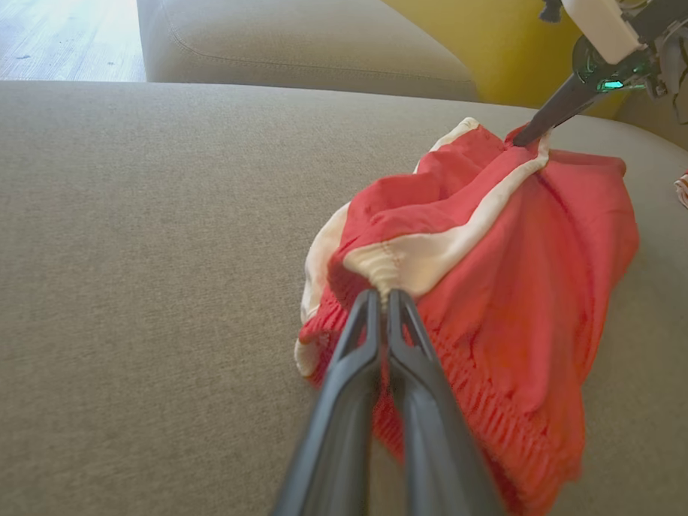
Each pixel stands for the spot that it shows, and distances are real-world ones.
How long would a straight line from the spot at pixel <384, 183> to the spot at pixel <28, 236> be? Round it. Write numbers in words. -> Eighteen centimetres.
quick check: the spot at pixel <384, 183> or the spot at pixel <564, 504> closer to cam? -> The spot at pixel <564, 504>.
Camera-to-spot at pixel <186, 227> range? Round it. Write numbers in words. -> Twenty centimetres.
In three-dimensional space, how far apart are the spot at pixel <564, 504> and the spot at pixel <27, 447>? Round it. Write numbers in words. -> Twenty centimetres.
Taking the spot at pixel <27, 447> as the reference, how far behind it is the spot at pixel <360, 41> in depth? Round it. Write numbers in words. -> Forty-seven centimetres.
Need depth of the spot at pixel <28, 236> from the camera. Round it. Write numbers in words. -> Nineteen centimetres.
What's the 3D distance the spot at pixel <186, 227> to the spot at pixel <352, 86>? Round it. Write numbers in words. -> Forty-seven centimetres.
For this image, is the spot at pixel <352, 86> less than 20 centimetres away from the camera? Reply YES or NO. -> NO.
